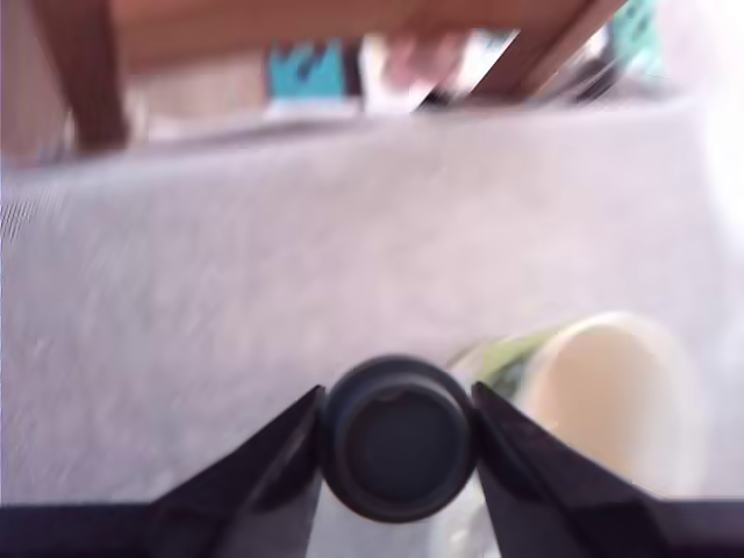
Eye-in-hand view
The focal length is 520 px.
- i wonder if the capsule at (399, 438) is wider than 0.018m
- Yes.
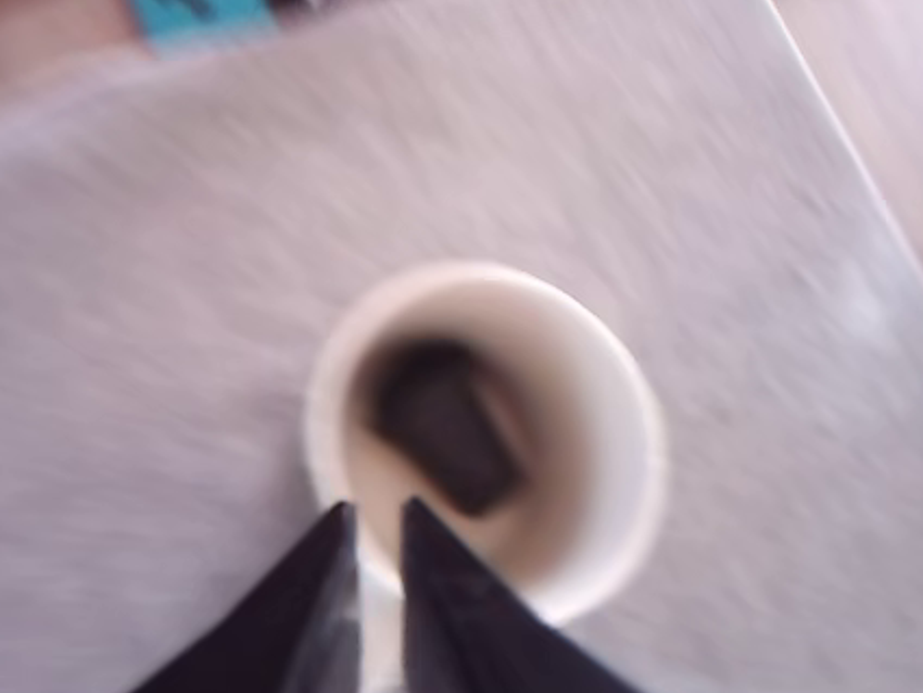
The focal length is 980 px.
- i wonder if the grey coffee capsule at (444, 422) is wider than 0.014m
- Yes.
